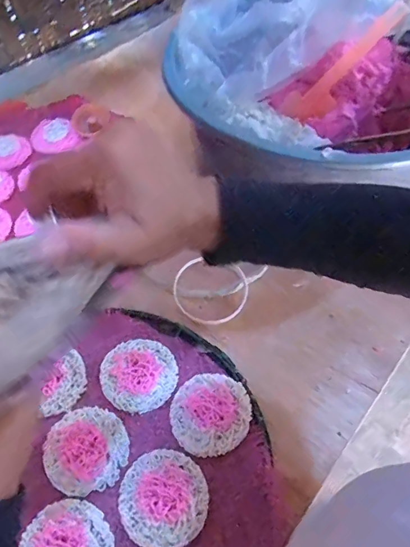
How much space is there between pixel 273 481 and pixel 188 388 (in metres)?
0.118

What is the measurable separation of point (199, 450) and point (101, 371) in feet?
0.433

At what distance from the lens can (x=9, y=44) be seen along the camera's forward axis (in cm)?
86.5

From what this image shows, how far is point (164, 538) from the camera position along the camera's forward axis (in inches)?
14.14

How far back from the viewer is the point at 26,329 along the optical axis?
0.182m

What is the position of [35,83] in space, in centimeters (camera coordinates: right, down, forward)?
(-38.0, -42.6, 93.4)

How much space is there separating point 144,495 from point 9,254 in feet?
0.914

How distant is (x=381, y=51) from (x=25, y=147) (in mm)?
541

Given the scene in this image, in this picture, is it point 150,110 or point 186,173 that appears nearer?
point 186,173

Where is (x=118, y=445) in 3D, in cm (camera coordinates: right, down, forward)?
(-8.4, 16.7, 40.5)

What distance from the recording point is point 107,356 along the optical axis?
1.492 feet

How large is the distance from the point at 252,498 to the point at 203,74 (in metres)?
0.515

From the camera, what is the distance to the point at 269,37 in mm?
594

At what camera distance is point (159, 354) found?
456mm

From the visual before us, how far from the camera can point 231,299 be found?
1.662ft

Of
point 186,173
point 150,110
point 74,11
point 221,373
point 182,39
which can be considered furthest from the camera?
point 74,11

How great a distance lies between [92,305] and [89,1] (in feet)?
2.550

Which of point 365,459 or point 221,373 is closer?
point 221,373

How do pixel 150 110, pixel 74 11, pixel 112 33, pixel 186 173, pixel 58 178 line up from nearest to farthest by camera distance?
pixel 58 178 → pixel 186 173 → pixel 150 110 → pixel 74 11 → pixel 112 33

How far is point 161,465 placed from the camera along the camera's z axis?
0.394 meters

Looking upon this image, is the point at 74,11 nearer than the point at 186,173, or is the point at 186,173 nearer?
the point at 186,173

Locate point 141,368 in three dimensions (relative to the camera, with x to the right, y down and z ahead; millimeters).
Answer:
(-68, 102, 446)

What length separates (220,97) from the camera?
577mm
